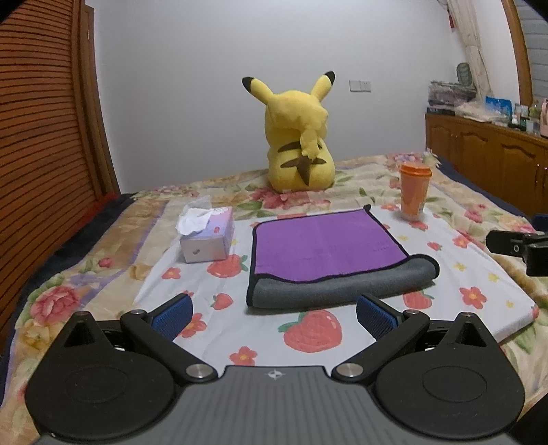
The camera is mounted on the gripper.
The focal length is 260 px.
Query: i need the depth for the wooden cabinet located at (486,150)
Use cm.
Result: About 111.5 cm
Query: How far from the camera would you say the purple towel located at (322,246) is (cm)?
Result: About 49.9 cm
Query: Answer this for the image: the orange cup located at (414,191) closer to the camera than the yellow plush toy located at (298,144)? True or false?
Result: True
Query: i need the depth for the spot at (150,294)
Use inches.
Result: About 16.2 in
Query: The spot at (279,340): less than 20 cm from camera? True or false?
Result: False
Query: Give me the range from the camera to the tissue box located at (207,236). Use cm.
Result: About 48.0 cm
